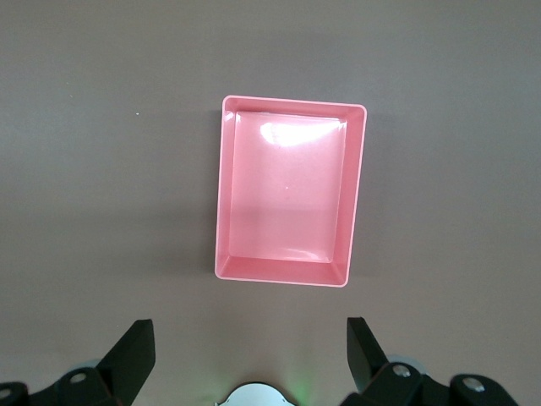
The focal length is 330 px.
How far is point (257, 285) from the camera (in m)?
0.694
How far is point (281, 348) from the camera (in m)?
0.719
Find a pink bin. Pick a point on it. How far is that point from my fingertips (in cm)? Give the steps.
Where the fingertips would meet: pixel (250, 323), depth ≈ 16.4 cm
Pink bin: pixel (292, 152), depth ≈ 64.9 cm
Forward = object depth − fingertip depth = 64.9 − 16.4 = 48.5 cm
Right of the fingertips ≈ 5.0 cm
Down from the fingertips ≈ -16.2 cm
Straight-line distance = √(forward² + right² + down²) = √(48.5² + 5.0² + (-16.2)²) = 51.4 cm
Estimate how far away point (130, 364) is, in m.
0.124
